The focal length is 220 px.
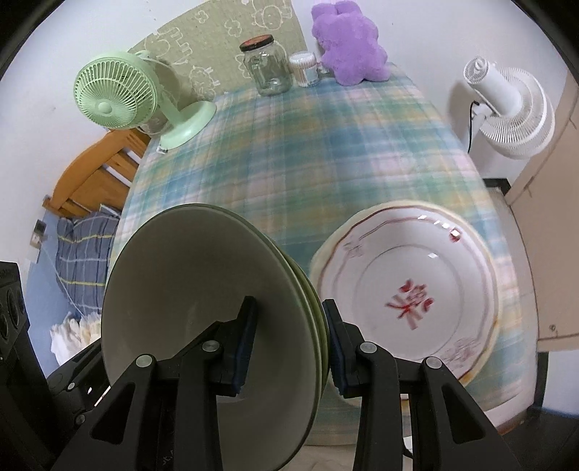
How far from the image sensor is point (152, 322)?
0.117 m

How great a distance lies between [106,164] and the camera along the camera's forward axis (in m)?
0.611

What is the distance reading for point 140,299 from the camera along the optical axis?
0.369 feet

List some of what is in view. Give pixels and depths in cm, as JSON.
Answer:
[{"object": "white plate", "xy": [409, 286], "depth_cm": 19.4}]

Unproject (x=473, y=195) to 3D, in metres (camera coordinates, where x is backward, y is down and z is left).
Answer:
(-0.222, -0.072, -0.256)

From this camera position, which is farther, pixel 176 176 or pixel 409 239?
pixel 176 176

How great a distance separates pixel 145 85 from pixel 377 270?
47.8cm

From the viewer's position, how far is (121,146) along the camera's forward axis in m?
0.548

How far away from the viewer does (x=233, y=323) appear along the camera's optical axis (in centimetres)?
9.1

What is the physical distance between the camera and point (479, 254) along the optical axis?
0.517 feet

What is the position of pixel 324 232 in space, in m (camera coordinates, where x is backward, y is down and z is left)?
(-0.267, -0.018, -0.043)

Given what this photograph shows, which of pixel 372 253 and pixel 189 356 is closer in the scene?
pixel 189 356

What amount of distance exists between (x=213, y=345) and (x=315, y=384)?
0.040 meters

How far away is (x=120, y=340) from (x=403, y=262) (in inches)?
9.59

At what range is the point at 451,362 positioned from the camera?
14.0 cm

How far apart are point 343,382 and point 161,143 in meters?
0.621

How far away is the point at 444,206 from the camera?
0.762 feet

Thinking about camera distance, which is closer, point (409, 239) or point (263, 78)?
point (409, 239)
